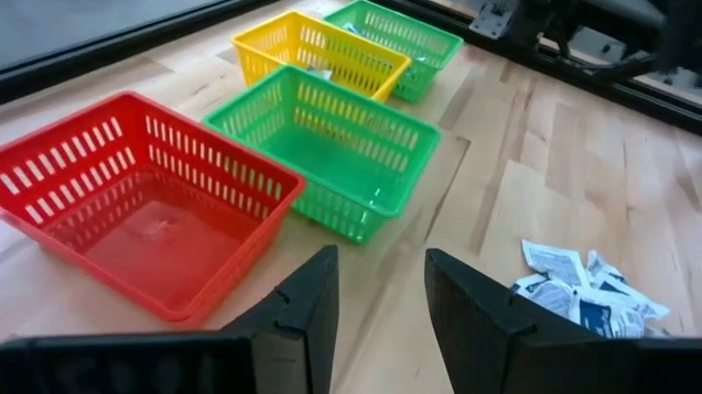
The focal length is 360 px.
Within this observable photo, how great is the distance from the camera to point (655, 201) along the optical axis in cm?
47.9

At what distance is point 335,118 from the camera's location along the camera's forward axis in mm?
406

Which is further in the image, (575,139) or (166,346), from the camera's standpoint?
(575,139)

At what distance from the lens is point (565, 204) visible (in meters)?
0.438

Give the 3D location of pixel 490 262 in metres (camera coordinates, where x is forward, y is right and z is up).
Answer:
(0.351, 0.139, -0.065)

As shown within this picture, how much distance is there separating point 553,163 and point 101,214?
1.751ft

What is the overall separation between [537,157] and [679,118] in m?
0.360

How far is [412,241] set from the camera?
0.353 meters

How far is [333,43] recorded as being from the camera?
496mm

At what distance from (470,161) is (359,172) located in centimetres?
15.4

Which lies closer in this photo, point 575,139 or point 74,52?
point 74,52

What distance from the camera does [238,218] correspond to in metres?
0.330

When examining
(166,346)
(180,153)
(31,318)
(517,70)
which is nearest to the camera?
(166,346)

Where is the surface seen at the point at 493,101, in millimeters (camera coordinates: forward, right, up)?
(591, 236, 158)

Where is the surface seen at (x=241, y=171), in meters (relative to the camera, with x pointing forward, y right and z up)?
(0.305, -0.093, 0.022)

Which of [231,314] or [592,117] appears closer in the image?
[231,314]

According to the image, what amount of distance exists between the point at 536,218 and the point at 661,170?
30.9 cm

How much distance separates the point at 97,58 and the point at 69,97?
7.1 centimetres

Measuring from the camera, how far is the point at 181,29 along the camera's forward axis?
20.71 inches

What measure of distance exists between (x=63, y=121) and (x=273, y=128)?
19.3 cm

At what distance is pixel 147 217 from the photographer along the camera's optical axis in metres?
0.312

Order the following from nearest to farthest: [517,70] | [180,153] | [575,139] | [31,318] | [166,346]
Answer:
[166,346] → [31,318] → [180,153] → [575,139] → [517,70]

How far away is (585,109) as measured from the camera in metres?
0.647
